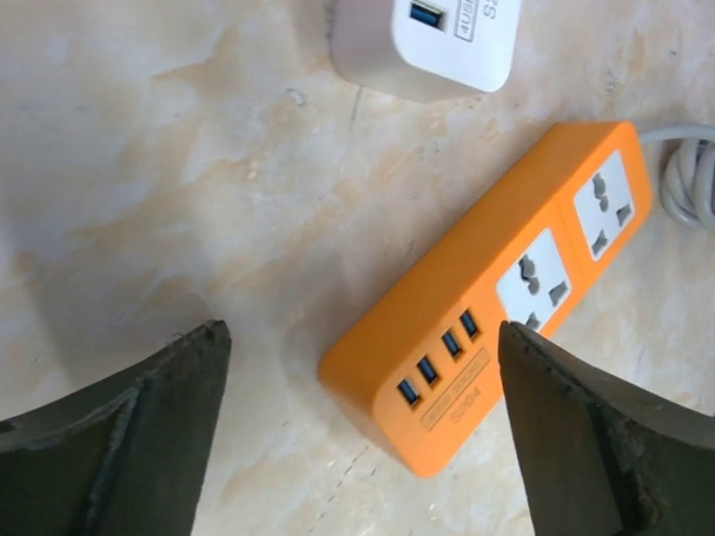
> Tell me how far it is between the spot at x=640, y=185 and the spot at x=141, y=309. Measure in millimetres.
Roughly 199 mm.
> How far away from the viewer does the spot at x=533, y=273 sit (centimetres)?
I'd estimate 18.5 cm.
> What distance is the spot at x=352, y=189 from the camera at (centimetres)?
Maybe 17.2 cm.
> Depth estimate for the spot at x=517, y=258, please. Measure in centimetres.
Looks like 17.8 cm.
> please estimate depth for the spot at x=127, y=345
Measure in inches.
5.6 in from the camera.
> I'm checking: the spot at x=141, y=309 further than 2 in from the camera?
yes
